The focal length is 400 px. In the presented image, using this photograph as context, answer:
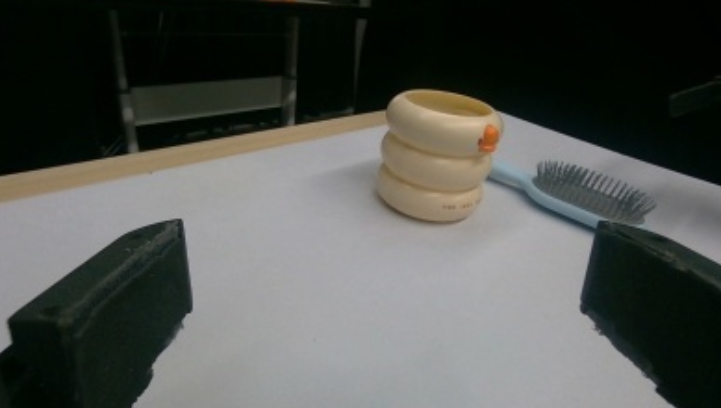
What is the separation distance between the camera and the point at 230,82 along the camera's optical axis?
1710mm

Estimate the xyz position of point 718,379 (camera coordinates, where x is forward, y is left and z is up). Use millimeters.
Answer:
(64, -56, -27)

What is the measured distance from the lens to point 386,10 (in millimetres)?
1434

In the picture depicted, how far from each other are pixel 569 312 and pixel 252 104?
1.753 m

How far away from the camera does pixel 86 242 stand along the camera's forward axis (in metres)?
0.280

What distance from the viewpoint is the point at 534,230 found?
0.387 metres

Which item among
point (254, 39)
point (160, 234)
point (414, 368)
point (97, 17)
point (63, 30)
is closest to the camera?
point (160, 234)

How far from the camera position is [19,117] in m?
1.165

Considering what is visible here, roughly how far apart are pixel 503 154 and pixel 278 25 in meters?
1.529

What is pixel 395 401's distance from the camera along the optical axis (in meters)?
0.209

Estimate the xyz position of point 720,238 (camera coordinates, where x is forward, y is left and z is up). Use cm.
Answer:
(42.6, -37.5, -3.6)

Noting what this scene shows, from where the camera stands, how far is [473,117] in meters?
0.329

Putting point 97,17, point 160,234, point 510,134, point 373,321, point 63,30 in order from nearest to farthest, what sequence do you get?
point 160,234
point 373,321
point 510,134
point 63,30
point 97,17

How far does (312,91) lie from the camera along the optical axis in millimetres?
2376

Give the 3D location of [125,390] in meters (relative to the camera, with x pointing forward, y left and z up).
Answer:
(0.063, 0.038, -0.030)

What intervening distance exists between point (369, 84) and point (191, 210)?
4.896ft

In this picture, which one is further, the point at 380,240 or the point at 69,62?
the point at 69,62

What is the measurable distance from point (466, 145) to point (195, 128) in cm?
182.8

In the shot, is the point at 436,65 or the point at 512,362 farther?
the point at 436,65

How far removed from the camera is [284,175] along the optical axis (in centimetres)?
41.6

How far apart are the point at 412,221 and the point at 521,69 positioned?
86.4 centimetres

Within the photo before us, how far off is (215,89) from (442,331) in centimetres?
167.4

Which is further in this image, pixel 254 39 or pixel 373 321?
pixel 254 39
